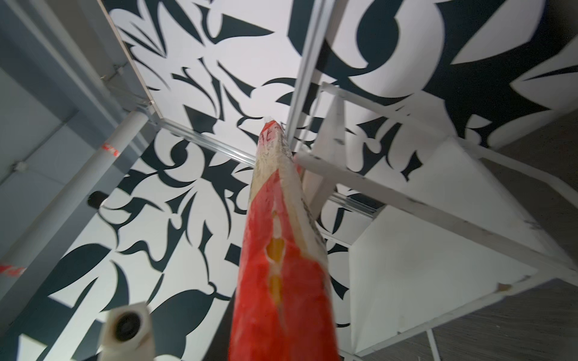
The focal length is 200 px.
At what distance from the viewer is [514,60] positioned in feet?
1.03

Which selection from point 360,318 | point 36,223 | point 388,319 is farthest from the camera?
point 36,223

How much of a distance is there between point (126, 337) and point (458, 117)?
23.97 inches

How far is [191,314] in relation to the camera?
62.7 cm

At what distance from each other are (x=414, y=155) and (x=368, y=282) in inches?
14.01

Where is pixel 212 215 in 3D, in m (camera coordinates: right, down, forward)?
(-0.236, 0.114, 0.750)

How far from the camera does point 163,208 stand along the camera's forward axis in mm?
733

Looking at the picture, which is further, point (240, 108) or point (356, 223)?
point (356, 223)

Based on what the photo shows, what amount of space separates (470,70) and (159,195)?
89.1 cm

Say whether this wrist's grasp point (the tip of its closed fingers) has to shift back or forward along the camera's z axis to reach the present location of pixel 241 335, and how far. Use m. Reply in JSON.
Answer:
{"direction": "back", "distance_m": 0.040}

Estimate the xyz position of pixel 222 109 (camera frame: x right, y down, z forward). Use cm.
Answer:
(-17.5, -22.4, 66.1)

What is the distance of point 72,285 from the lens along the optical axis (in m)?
0.61

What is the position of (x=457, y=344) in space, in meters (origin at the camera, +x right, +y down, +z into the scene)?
(0.299, 0.250, 0.334)

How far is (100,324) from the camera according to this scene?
58.6cm

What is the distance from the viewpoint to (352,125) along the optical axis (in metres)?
0.53

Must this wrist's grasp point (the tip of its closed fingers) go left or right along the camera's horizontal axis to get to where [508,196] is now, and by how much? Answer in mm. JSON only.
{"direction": "right", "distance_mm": 222}

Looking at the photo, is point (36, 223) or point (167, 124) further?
point (36, 223)

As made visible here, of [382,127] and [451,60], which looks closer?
[451,60]

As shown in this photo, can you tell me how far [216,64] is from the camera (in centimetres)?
52.2

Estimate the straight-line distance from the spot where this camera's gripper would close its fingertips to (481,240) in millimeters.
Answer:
153

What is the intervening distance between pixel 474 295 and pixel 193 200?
0.76m

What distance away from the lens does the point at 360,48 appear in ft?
1.25

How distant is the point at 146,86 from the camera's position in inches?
27.82

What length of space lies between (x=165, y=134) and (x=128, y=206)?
0.31 m

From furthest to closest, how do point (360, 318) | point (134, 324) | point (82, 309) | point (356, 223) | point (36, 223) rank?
point (36, 223)
point (356, 223)
point (82, 309)
point (360, 318)
point (134, 324)

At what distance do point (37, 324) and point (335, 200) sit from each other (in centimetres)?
99.7

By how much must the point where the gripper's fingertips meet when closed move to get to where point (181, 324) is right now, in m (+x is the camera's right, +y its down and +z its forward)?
(-0.286, 0.353, 0.519)
